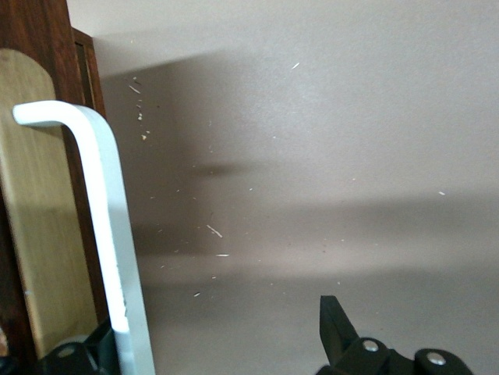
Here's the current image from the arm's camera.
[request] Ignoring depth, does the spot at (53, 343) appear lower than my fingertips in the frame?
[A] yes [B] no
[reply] [A]
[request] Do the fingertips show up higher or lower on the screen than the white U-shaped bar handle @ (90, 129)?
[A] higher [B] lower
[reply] [B]
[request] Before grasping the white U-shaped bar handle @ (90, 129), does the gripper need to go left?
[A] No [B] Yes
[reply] [B]
